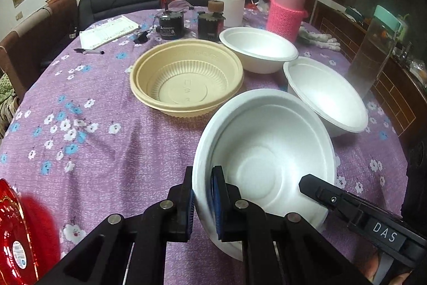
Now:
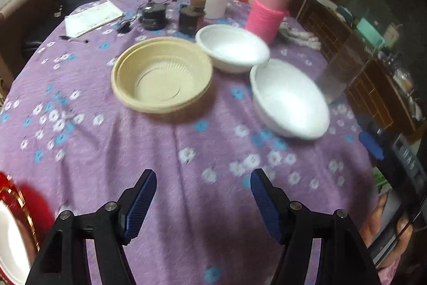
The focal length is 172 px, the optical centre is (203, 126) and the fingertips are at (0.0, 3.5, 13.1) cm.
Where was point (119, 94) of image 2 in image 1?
[139, 98]
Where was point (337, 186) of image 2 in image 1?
[380, 188]
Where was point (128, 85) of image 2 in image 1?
[149, 90]
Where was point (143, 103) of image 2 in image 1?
[168, 105]
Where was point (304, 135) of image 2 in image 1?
[349, 130]
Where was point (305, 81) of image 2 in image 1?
[336, 77]
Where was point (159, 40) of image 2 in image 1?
[181, 42]
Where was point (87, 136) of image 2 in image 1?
[101, 146]
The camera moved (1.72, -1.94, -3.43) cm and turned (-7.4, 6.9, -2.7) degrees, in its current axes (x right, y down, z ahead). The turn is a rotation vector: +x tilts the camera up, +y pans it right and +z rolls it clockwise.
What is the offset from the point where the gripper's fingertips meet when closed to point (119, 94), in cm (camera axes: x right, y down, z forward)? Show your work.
Match in image 1: (139, 98)
Lens distortion: large, but it mostly cancels out here
Corrected for the turn = (139, 98) rotated by (7.4, -6.9, 2.7) degrees = (114, 68)
Shift in y = 68 - 94 = -26 px
Pixels from centre = 68 - 126 = -58 px
Depth = (focal length * move down - pixels from centre * move ahead) / shift = (172 * (-1.94) - (-58) * (-3.43)) / (-26) = (-333.68 - 198.94) / (-26) = -532.62 / (-26) = 20.5 cm
Right of the camera: about -11.0 cm
Down from the camera: about -4.3 cm
From the fingertips = (right, down, depth) - fingertips = (-11.0, -4.3, 20.5) - (0.0, 3.5, 13.1) = (-11.0, -7.8, 7.4) cm
Between the fingers? no
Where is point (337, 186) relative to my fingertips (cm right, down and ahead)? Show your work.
Match in image 1: (380, 188)
Lens distortion: too large to triangulate
Depth: about 22.1 cm
Right of the camera: about 23.9 cm
Down from the camera: about 10.7 cm
From the fingertips = (right, down, depth) - fingertips = (23.9, 10.7, 22.1) - (0.0, 3.5, 13.1) = (23.9, 7.2, 9.0) cm
Between the fingers? no
